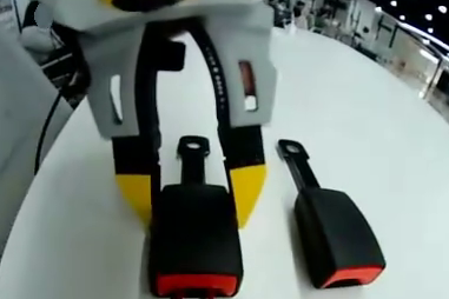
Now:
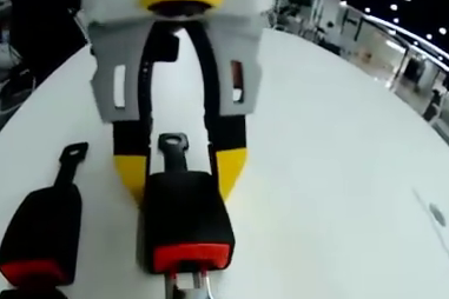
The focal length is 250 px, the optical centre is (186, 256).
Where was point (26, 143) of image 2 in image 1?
hidden
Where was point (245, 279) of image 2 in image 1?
[374, 297]
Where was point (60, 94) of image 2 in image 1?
hidden
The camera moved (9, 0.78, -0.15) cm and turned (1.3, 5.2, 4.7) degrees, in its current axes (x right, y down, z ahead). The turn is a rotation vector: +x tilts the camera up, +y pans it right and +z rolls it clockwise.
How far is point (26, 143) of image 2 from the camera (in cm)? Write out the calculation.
In image 1: hidden, so can't triangulate
Estimated depth ≈ 23.6 cm
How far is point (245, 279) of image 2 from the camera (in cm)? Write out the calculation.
In image 1: (374, 297)
Lens distortion: too large to triangulate
Estimated depth ≈ 15.8 cm
